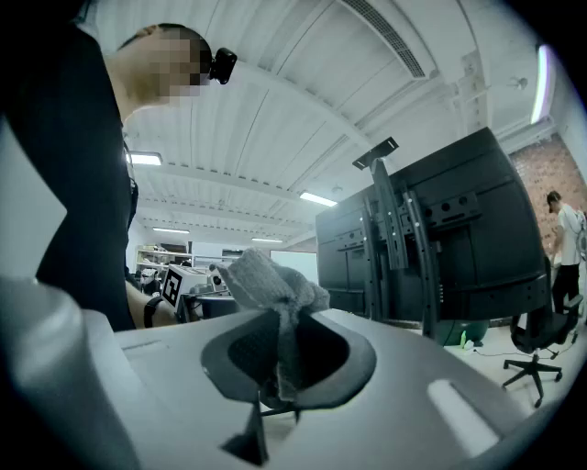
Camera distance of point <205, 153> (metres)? Approximately 1.711 m
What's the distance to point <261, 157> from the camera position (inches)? Approximately 76.1 in
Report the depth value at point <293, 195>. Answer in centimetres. Approximately 291.6 cm
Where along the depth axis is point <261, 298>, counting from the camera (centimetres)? Approximately 9.5 cm
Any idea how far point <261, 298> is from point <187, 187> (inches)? Approximately 132.6 in
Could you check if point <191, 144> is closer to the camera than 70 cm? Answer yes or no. No
